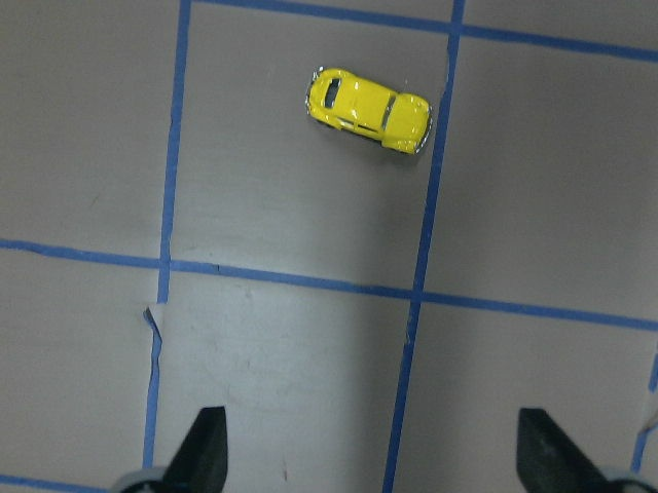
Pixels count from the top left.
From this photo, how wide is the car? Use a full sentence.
In reality, the car is 0.045 m wide.

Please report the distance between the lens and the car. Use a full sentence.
Measured from the camera, the car is 0.402 m away.

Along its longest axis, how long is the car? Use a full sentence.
Taking its longest dimension, the car measures about 0.112 m.

